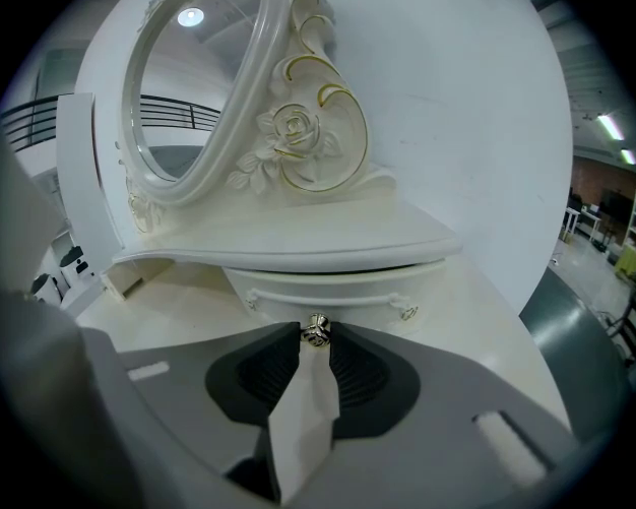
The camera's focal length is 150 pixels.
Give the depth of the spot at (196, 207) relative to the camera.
245 mm.
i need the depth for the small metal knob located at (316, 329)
105 mm.
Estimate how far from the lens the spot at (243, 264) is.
113 mm.
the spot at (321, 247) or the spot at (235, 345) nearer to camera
The spot at (235, 345).
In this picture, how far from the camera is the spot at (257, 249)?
105 mm.
